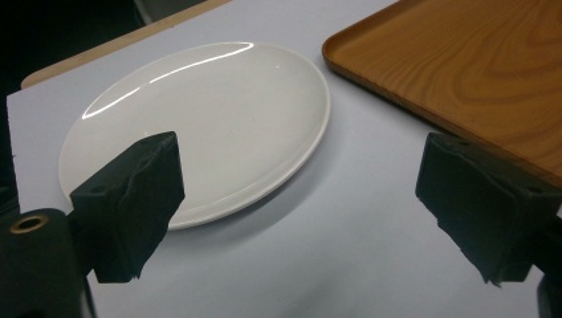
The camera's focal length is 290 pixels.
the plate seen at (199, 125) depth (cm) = 22.8
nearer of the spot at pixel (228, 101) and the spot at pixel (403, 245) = spot at pixel (403, 245)
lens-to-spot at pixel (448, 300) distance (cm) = 12.3
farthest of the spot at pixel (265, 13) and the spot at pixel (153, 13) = spot at pixel (153, 13)
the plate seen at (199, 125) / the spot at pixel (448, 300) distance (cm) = 19.3
